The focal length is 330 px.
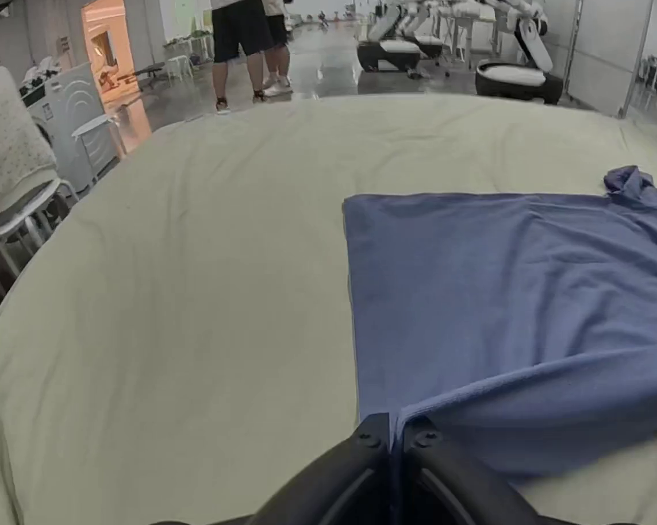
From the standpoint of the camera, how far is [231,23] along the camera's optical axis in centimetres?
206.7

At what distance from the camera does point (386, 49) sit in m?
3.140

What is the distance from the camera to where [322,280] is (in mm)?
342

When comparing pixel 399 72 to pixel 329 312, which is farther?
pixel 399 72

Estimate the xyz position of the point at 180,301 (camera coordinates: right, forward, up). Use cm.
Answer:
(-16.8, 34.8, -4.2)

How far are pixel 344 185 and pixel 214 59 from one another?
2.576 metres

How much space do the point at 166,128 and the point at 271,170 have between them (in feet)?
2.057

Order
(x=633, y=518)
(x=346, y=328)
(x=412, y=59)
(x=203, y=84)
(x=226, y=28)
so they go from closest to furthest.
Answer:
(x=633, y=518), (x=346, y=328), (x=226, y=28), (x=412, y=59), (x=203, y=84)

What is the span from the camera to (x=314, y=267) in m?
0.356

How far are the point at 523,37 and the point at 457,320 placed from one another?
110.19 inches

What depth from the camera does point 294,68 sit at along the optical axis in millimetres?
4170

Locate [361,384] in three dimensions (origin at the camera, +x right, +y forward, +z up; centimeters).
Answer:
(2.4, 24.6, -9.6)

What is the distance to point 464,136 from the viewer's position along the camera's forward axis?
1.978 feet

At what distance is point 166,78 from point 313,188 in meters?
6.891

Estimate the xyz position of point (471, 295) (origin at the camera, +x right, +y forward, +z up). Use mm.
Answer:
(138, 295, -32)

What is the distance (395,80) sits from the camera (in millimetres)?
3053

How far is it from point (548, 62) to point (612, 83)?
2.352ft

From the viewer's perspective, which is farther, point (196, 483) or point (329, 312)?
point (329, 312)

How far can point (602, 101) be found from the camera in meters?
2.059

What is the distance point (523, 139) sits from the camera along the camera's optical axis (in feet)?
1.941

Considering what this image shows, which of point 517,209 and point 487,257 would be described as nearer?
point 487,257

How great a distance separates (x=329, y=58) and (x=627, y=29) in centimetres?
421.7

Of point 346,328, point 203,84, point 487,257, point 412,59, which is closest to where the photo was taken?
point 346,328
